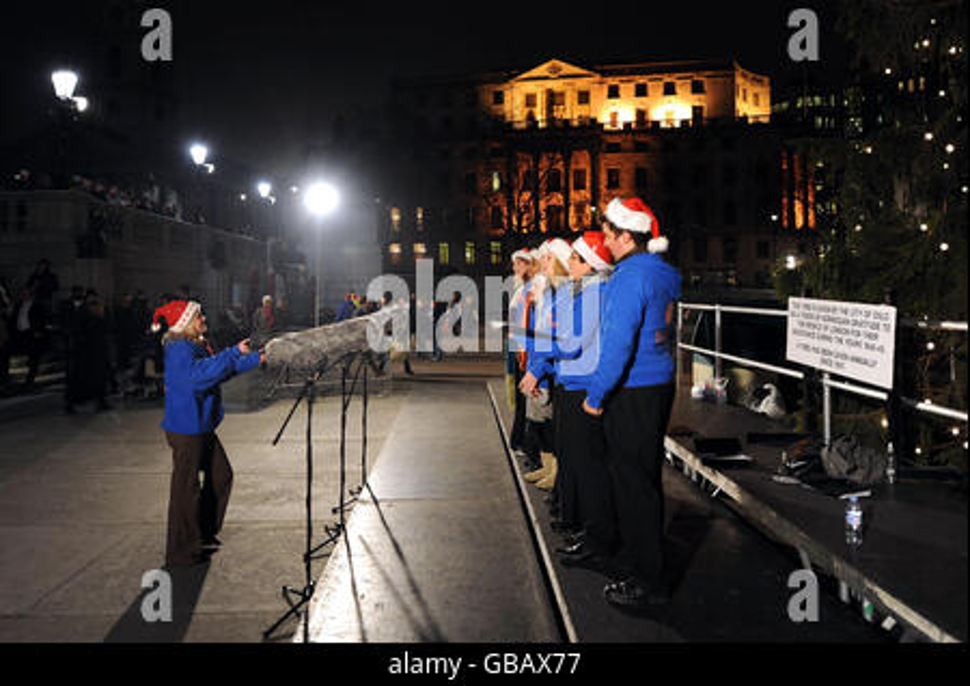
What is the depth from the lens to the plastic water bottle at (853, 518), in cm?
359.2
